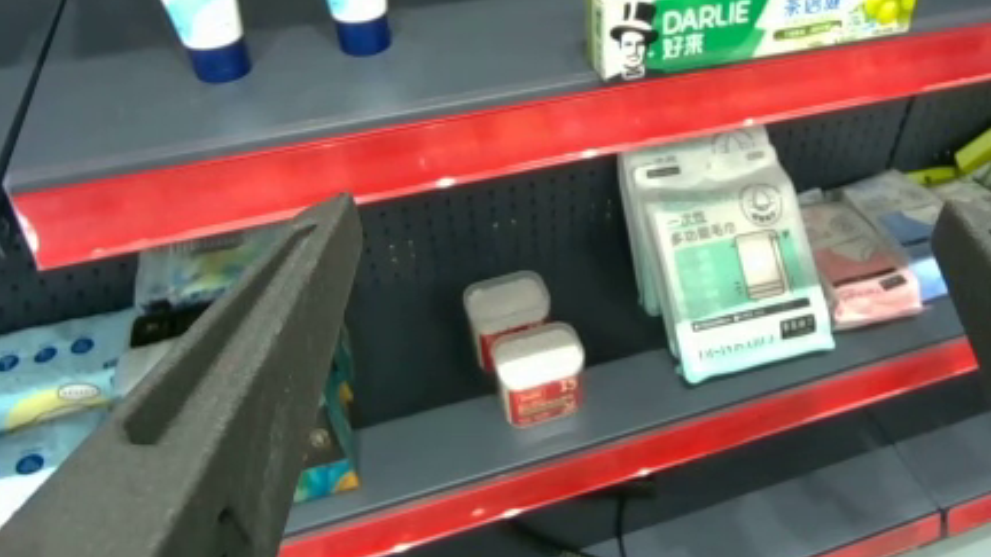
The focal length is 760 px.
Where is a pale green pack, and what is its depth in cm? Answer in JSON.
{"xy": [746, 319], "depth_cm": 81.6}
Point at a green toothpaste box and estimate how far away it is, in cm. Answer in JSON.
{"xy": [696, 17], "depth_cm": 45.5}
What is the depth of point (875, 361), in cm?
83.5
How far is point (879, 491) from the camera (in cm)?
116.0
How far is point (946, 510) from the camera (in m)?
1.152
